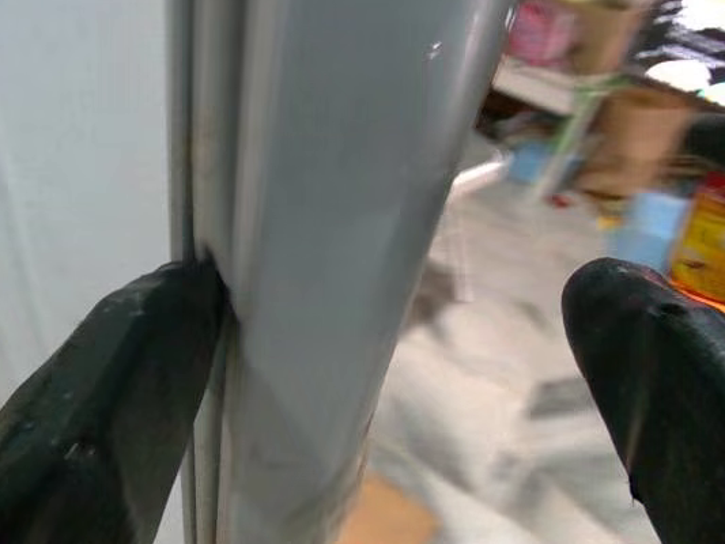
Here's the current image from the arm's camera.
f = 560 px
1. the depth at the point at [437, 200]? [centimeters] Answer in a sentence.
That's 9 centimetres.
2. If I'm looking through this camera, how far away is the point at [323, 255]? [centimeters] Tell me briefly.
About 8 centimetres from the camera.
3. what depth is the point at [611, 358] at
[centimeters] Tell me briefly.
Looks like 9 centimetres.
